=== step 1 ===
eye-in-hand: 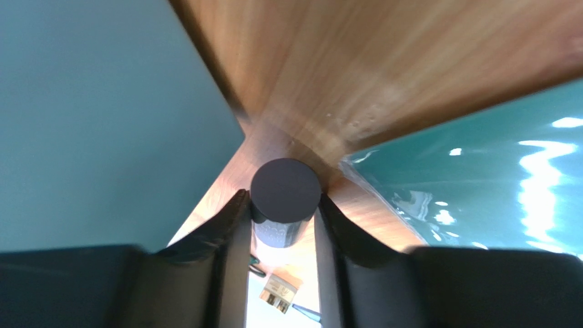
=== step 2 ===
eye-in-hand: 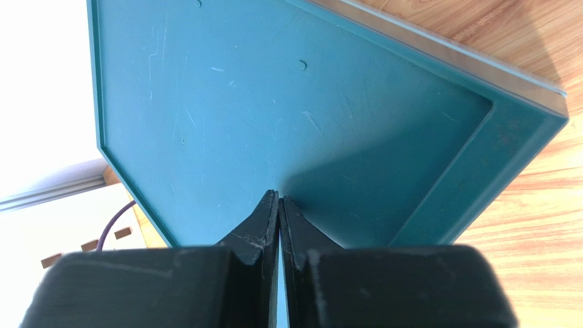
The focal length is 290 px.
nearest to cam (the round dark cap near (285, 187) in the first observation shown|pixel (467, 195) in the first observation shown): pixel (467, 195) in the first observation shown
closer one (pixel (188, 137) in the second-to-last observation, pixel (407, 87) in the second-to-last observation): pixel (407, 87) in the second-to-last observation
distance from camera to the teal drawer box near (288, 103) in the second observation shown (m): 0.14
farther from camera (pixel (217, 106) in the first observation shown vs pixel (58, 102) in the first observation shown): pixel (217, 106) in the first observation shown
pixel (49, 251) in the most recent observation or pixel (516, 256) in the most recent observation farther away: pixel (49, 251) in the most recent observation
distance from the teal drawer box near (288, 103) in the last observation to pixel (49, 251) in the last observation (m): 0.79
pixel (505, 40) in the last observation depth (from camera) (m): 0.20
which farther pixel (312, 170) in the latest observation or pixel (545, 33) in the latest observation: pixel (545, 33) in the latest observation
